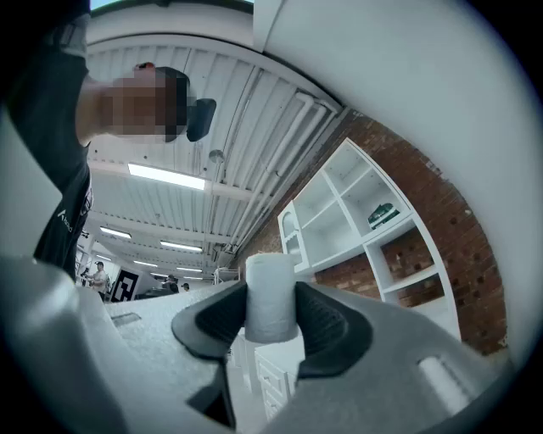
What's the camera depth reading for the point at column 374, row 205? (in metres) 0.8
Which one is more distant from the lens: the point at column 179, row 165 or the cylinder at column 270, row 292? point at column 179, row 165
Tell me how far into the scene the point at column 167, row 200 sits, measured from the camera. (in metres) 2.3
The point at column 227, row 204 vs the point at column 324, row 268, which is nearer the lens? point at column 324, row 268
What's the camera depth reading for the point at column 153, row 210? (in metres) 2.4
